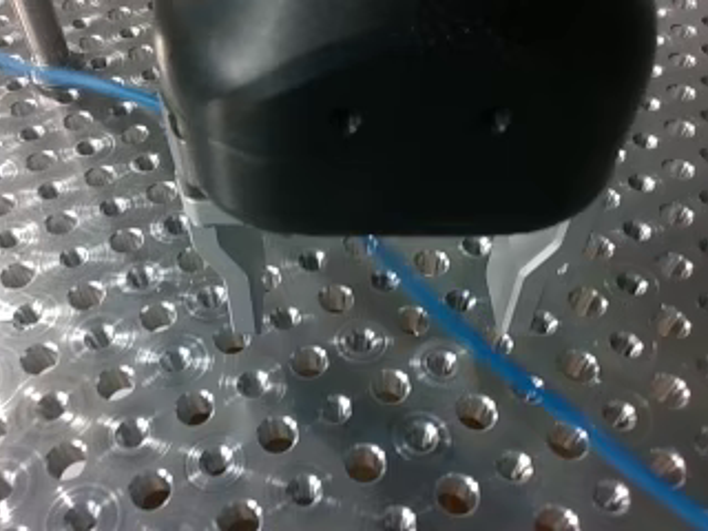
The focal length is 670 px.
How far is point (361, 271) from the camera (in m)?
0.18
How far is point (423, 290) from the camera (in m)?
0.17
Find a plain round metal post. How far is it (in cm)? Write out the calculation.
Pixel: (40, 34)
Edge pixels: (28, 37), (61, 24)
Size in the image = √((61 − 28)² + (37 − 24)²) = 35 px
Real size ≈ 1.1 cm
Depth = focal length × real size ÷ size in the image = 670 × 1.1 ÷ 35 = 21.1 cm
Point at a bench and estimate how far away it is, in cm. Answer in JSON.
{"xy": [21, 421], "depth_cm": 15.1}
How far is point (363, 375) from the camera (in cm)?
15.8
